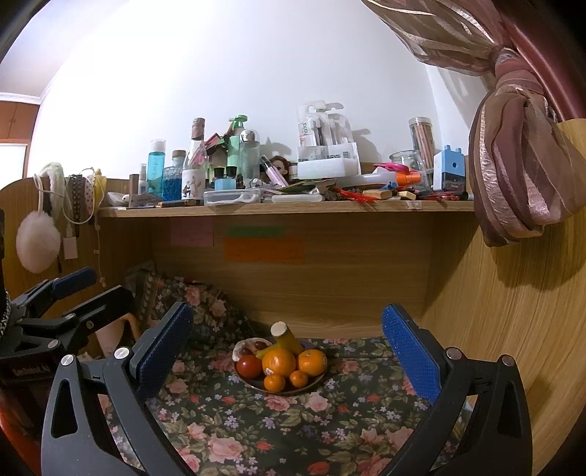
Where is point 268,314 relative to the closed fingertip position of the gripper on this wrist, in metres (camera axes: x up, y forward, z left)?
(-0.152, 0.442, 0.049)

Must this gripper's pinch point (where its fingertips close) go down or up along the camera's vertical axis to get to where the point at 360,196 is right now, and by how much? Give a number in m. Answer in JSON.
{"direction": "up", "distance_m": 0.098}

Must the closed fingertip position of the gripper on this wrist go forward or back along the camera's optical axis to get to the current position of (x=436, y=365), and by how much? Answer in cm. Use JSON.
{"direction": "back", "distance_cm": 7.3}

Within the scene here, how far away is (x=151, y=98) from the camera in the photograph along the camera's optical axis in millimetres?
557

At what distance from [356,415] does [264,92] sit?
0.733 metres

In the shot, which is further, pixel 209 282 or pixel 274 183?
pixel 209 282

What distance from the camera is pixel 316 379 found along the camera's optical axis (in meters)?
0.369

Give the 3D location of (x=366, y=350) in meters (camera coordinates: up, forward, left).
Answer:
(-0.254, 0.464, -0.187)

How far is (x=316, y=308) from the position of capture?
54.3cm

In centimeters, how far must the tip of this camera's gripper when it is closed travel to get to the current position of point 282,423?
29.0

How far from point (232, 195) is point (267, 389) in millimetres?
324

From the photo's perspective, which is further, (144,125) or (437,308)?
(144,125)

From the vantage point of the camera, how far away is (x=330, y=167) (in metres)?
0.313

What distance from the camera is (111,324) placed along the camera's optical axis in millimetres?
367

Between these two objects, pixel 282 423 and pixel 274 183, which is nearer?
pixel 282 423

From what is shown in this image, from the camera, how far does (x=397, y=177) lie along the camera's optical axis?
1.003 feet

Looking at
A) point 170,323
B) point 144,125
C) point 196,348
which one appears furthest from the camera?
point 144,125

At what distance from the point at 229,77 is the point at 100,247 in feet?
1.858

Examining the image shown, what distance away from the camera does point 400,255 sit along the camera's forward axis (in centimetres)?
48.2

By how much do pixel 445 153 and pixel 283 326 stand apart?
16.83 inches

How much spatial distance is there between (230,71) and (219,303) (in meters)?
0.636

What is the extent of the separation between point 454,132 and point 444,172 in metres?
0.186

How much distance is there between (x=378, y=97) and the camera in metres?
0.446

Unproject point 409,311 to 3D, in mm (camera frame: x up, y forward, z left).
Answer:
(-173, 493, -310)

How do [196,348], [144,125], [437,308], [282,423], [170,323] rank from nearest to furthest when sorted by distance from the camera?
[170,323]
[282,423]
[437,308]
[196,348]
[144,125]

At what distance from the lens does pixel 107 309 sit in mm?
94

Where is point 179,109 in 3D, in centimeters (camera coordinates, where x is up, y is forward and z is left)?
(40.5, 54.5, 32.7)
